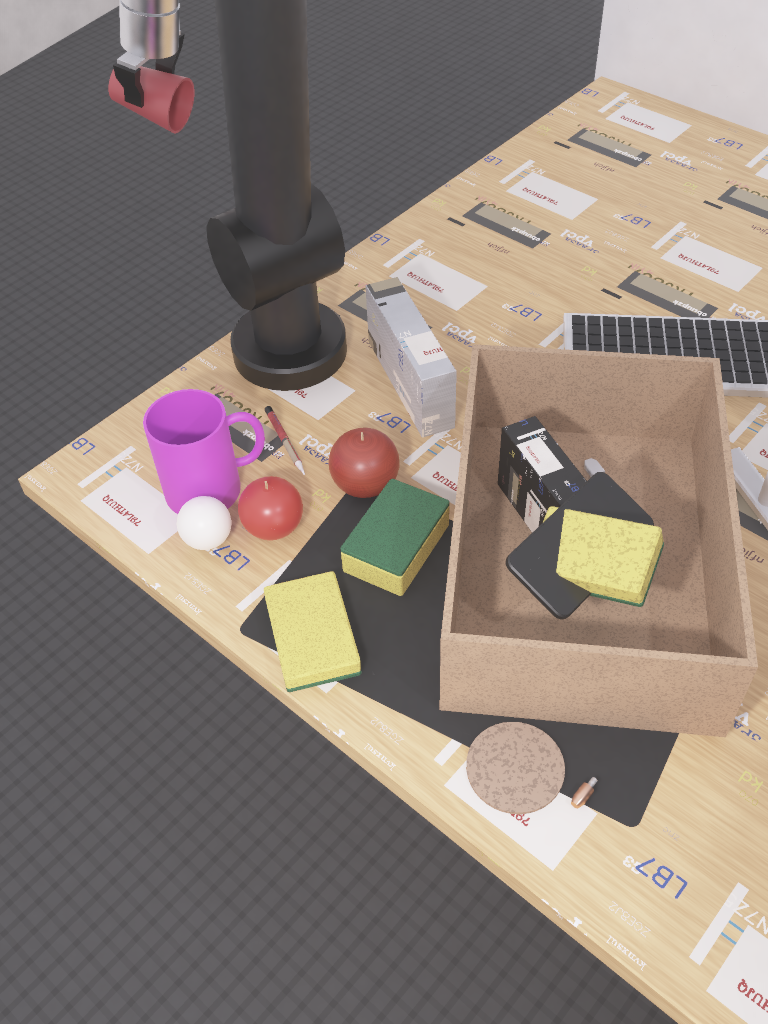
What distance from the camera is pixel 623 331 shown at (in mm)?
1269

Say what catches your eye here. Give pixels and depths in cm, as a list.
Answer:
- sponge [608,555]: 91.3 cm

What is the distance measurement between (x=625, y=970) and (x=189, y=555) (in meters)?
0.578

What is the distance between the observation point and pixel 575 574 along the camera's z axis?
91.3cm

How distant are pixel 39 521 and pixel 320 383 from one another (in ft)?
4.331

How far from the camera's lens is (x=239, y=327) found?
127.1 cm

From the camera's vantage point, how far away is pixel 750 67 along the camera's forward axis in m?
1.536

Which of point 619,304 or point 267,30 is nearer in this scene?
point 267,30

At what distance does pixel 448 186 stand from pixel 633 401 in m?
0.561

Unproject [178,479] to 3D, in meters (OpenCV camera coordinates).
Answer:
(-0.215, -0.034, 1.071)

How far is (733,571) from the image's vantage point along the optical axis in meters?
0.914

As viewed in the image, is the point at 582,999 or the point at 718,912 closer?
the point at 718,912

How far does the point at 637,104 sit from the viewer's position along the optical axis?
5.427ft

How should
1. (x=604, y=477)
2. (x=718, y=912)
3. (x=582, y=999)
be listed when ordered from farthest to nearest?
(x=582, y=999) → (x=604, y=477) → (x=718, y=912)

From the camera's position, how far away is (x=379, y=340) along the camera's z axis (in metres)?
1.242

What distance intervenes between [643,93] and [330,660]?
3.897ft

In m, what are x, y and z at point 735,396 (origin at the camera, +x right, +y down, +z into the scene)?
(0.416, -0.137, 1.212)

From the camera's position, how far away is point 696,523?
1.086 metres
